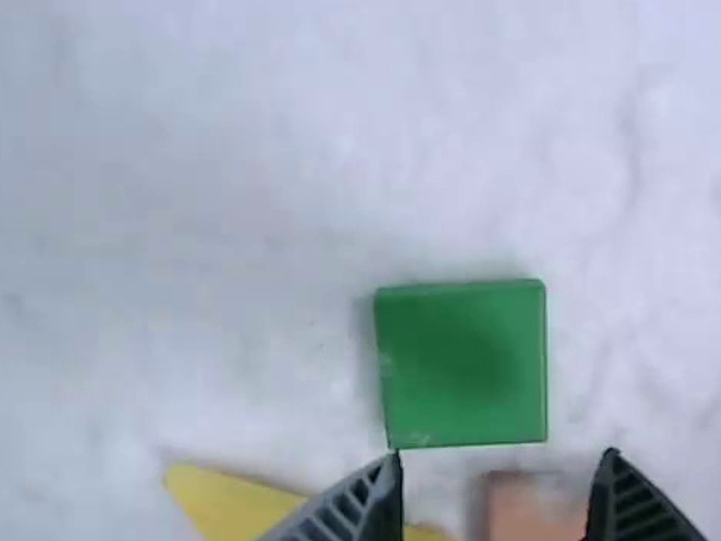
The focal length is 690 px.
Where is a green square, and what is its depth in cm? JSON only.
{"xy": [460, 366], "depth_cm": 14.8}
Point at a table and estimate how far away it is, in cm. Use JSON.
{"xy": [184, 144], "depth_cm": 14.1}
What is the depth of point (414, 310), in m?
0.14
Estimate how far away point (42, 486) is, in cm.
16.3
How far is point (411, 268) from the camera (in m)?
0.15
